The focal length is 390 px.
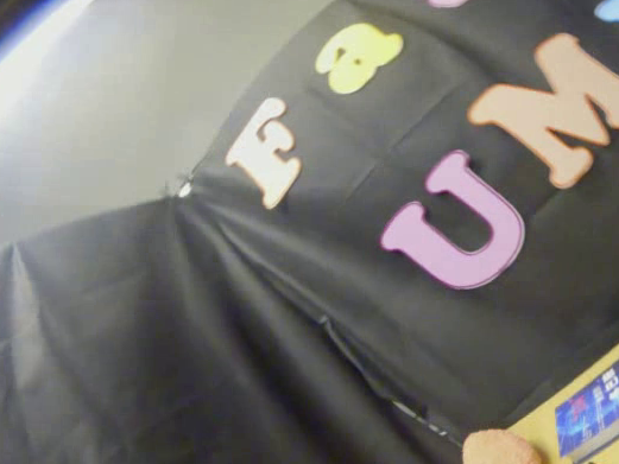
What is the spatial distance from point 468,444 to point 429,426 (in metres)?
0.347

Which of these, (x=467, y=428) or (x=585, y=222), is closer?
(x=585, y=222)

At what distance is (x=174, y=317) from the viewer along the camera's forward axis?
3.012 ft

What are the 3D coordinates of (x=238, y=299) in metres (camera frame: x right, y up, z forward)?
(-0.201, -0.194, 1.053)

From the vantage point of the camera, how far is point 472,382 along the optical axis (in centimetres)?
81.5

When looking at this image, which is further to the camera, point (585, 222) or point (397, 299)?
point (397, 299)

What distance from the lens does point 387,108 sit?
925 mm

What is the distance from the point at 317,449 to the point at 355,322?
37.6 cm

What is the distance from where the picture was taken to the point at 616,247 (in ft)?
2.063

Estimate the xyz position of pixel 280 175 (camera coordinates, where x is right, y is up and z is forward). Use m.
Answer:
(-0.091, 0.184, 1.109)

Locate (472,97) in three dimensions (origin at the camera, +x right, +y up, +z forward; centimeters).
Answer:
(32.7, 37.1, 80.6)

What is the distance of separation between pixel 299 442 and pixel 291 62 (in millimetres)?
1168

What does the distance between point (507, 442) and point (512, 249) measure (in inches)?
18.65

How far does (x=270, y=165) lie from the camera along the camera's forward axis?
3.717 feet

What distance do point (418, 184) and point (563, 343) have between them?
1.789ft

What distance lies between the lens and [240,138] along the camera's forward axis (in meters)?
1.210

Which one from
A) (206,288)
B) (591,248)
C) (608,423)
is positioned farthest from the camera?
(206,288)

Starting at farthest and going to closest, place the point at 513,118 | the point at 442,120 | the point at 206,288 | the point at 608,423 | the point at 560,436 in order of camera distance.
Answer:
1. the point at 206,288
2. the point at 442,120
3. the point at 513,118
4. the point at 560,436
5. the point at 608,423

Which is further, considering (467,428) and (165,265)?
(165,265)

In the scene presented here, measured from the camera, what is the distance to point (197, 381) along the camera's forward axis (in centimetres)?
81.3

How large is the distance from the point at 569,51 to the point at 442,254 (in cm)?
64.4

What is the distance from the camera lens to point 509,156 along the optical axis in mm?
762

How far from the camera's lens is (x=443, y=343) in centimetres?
85.5
